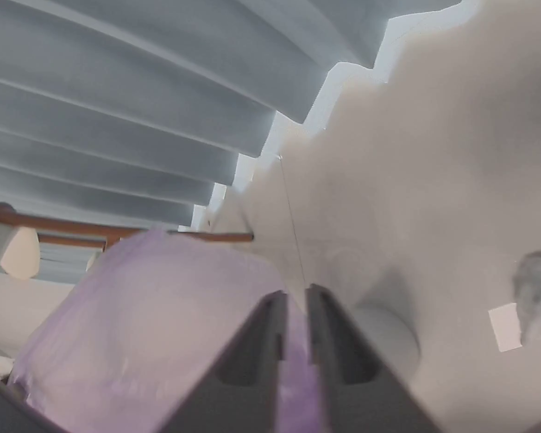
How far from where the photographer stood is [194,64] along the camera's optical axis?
35.9 centimetres

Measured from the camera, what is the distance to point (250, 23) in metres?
0.360

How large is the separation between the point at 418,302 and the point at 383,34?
54.3cm

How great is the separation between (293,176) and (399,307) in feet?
1.320

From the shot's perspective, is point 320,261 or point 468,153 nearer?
point 468,153

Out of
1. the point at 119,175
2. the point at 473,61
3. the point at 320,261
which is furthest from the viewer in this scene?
the point at 119,175

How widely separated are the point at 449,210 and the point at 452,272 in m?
0.101

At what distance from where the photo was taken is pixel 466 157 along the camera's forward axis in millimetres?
303

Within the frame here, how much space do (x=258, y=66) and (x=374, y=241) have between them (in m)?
0.417

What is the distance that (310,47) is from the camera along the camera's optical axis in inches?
16.98

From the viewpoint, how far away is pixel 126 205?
0.890 meters

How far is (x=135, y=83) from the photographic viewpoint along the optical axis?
423mm

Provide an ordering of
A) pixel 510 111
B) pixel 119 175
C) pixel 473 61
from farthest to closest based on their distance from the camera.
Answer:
pixel 119 175
pixel 473 61
pixel 510 111

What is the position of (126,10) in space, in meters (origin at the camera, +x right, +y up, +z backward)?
(-0.236, 0.296, -0.255)

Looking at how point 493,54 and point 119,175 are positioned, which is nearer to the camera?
point 493,54

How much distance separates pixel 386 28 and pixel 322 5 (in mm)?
204

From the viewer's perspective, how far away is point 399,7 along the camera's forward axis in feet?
1.070

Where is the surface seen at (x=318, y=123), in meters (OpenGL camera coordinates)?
(0.122, 0.237, -0.574)

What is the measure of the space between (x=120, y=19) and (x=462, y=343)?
0.731 meters

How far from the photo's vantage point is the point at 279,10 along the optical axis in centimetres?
32.9

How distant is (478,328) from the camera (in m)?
0.276

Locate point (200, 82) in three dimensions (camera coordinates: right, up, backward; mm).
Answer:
(-172, 303, -495)

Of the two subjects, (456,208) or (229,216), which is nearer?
(456,208)
